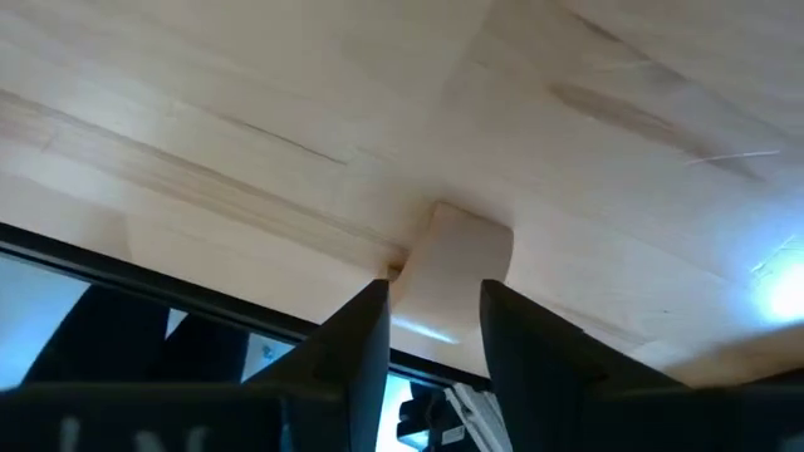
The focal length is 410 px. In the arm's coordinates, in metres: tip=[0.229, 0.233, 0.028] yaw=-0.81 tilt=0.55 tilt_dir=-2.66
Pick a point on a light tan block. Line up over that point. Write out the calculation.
Light tan block: pixel (449, 276)
Where the gripper would land: (454, 181)
Gap right in the picture ≈ 0.002 m
Gap up in the picture ≈ -0.027 m
Picture right, in the arm's axes = (cos(yaw), sin(yaw)) = (cos(-0.81), sin(-0.81)) = (0.689, -0.724)
Picture up, in the arm's axes = (-sin(yaw), cos(yaw)) = (0.724, 0.689)
Move = gap right * picture right + gap up * picture up = 0.002 * (0.689, -0.724) + (-0.027) * (0.724, 0.689) = (-0.018, -0.020) m
New position = tip + move = (0.229, 0.233) + (-0.018, -0.020) = (0.211, 0.213) m
Distance to move = sqrt((-0.018)^2 + (-0.020)^2) = 0.027 m
Lined up before the move (within 0.02 m)? 0.027 >= 0.02, so no
